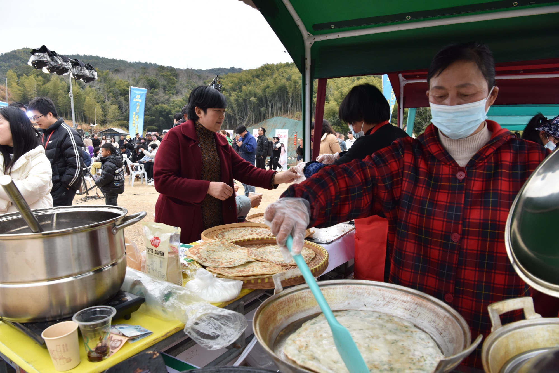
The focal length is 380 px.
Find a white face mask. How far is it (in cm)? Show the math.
Location: (459, 117)
Edges: (433, 123), (486, 111)
Span in the image = √((486 - 433)² + (123 - 111)²) = 54 px
True span ≈ 13.7 cm
Distance from the camera = focal length · true span / span in the image = 380 · 13.7 / 54 = 96.4 cm
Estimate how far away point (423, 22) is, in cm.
162.4
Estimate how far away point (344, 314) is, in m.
0.816
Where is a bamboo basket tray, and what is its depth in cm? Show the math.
Location: (225, 227)
Edges: (202, 232), (308, 229)
Span in the image = √((308 - 202)² + (232 - 229)²) = 106 px
True span ≈ 44.5 cm
Distance from the camera = focal length · true span / span in the image = 380 · 44.5 / 106 = 159.5 cm
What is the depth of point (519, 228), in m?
0.605
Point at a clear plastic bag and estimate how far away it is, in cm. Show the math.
Location: (185, 309)
Edges: (125, 278), (238, 336)
Span in the image = √((238 - 125)² + (336 - 278)²) = 127 px
True span ≈ 29.7 cm
Distance from the camera = focal length · true span / span in the image = 380 · 29.7 / 127 = 88.9 cm
